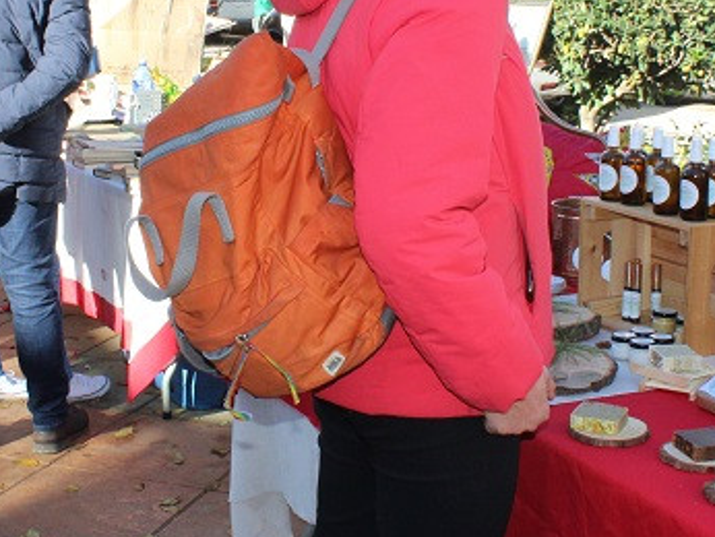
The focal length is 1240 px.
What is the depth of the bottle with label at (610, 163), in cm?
278.1
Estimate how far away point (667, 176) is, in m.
2.602
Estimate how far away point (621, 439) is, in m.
1.994
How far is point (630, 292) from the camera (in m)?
2.718
